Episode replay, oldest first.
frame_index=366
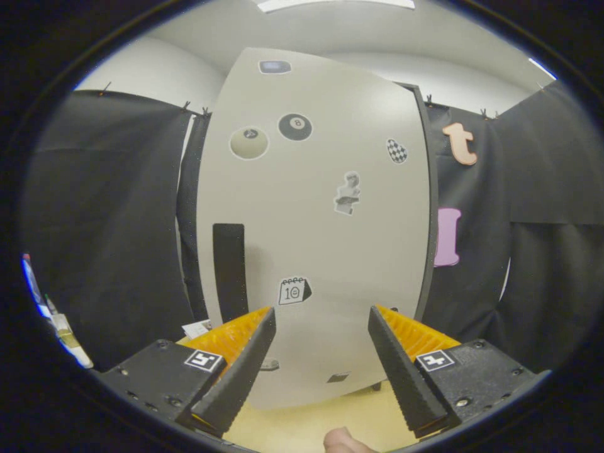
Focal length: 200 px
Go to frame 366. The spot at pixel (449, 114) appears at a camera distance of sixty-nine centimetres.
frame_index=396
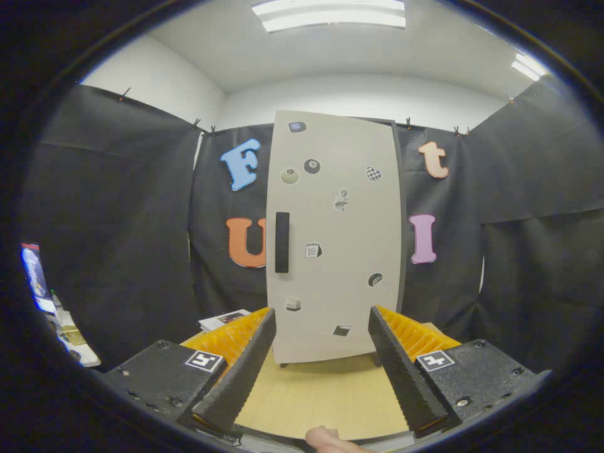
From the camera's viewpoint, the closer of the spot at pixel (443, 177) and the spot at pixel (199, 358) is the spot at pixel (199, 358).
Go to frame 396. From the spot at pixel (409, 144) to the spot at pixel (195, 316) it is one hundred eighty-eight centimetres.
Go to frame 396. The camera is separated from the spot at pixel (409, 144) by one hundred three centimetres.
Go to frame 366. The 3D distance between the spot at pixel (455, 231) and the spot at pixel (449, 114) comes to seventy-four centimetres.
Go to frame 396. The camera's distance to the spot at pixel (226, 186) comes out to one hundred twenty-two centimetres.
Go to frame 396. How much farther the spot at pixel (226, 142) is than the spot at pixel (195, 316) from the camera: seventeen centimetres.
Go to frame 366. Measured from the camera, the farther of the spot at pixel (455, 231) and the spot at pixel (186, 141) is the spot at pixel (186, 141).
